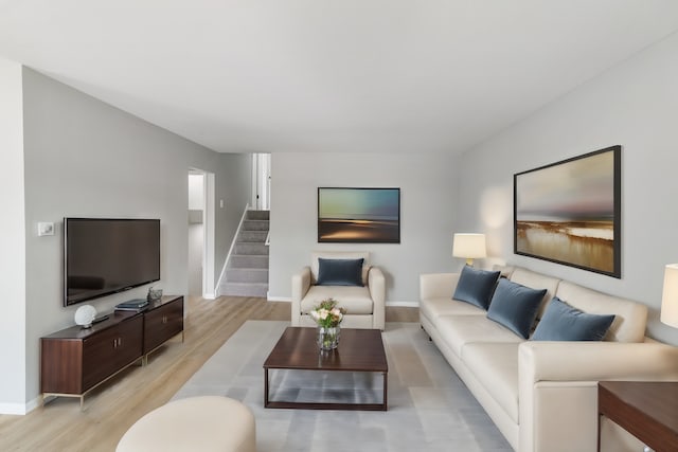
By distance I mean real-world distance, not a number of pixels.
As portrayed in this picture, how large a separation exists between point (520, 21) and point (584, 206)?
62.1 inches

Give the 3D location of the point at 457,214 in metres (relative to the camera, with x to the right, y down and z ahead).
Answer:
(1.90, -0.19, 5.70)

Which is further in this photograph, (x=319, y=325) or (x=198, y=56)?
(x=319, y=325)

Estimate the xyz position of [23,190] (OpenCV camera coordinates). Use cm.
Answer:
(-219, -25, 246)

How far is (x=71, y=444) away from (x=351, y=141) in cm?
403

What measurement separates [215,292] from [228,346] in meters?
2.37

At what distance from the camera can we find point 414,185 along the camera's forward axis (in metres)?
5.66

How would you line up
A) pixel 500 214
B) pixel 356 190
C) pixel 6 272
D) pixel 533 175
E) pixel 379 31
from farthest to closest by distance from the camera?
pixel 356 190 → pixel 500 214 → pixel 533 175 → pixel 6 272 → pixel 379 31

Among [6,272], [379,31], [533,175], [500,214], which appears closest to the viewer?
[379,31]

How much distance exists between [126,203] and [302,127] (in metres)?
2.01

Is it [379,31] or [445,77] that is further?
[445,77]

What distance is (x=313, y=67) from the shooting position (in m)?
2.45

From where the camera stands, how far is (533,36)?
202 centimetres

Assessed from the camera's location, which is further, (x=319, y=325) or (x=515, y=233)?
(x=515, y=233)

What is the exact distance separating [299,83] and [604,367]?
263 cm

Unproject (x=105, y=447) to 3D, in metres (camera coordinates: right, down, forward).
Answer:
(-1.40, 1.33, 2.12)

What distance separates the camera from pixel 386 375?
2.51 m

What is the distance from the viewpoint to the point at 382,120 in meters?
3.72

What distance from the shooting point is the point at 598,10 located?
1.77m

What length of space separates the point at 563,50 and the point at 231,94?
8.03 ft

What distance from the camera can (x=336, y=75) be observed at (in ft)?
8.46

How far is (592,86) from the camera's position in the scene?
104 inches

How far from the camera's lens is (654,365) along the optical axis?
180 centimetres
